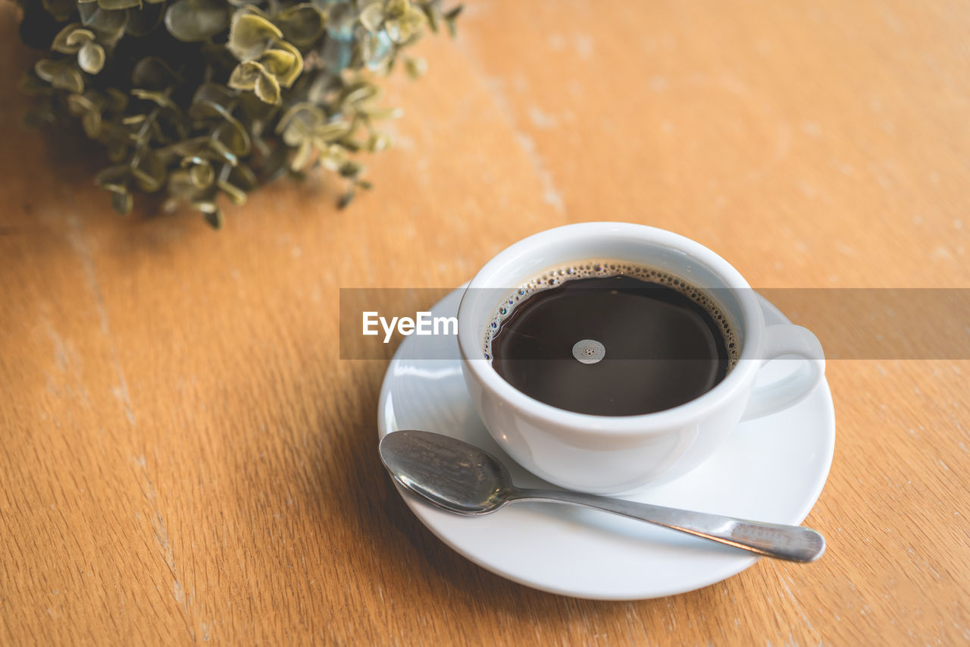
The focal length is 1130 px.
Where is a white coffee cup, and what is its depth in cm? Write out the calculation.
Pixel: (627, 435)
Edge pixels: (464, 362), (821, 371)
Apparent span = √((821 − 464)² + (371 − 362)²) = 357 px
Actual span ≈ 10.8 cm
Depth = focal length × actual span ÷ apparent span = 1130 × 10.8 ÷ 357 = 34.2 cm
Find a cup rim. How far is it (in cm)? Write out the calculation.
Pixel: (592, 419)
Edge pixels: (458, 329), (761, 338)
Apparent span = √((761 − 458)² + (338 − 329)²) = 303 px
Actual span ≈ 9.1 cm
Depth = focal length × actual span ÷ apparent span = 1130 × 9.1 ÷ 303 = 33.9 cm
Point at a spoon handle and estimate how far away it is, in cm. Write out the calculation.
Pixel: (702, 523)
Edge pixels: (512, 491), (824, 550)
Apparent span = √((824 − 512)² + (550 − 491)²) = 318 px
Actual span ≈ 9.2 cm
Depth = focal length × actual span ÷ apparent span = 1130 × 9.2 ÷ 318 = 32.7 cm
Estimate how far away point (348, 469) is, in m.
0.39
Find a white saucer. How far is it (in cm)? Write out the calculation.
Pixel: (595, 536)
Edge pixels: (381, 435), (804, 513)
Apparent span = √((804 − 381)² + (513 − 435)²) = 430 px
Actual span ≈ 13.2 cm
Depth = focal length × actual span ÷ apparent span = 1130 × 13.2 ÷ 430 = 34.7 cm
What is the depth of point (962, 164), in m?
0.49
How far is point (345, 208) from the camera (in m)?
0.50
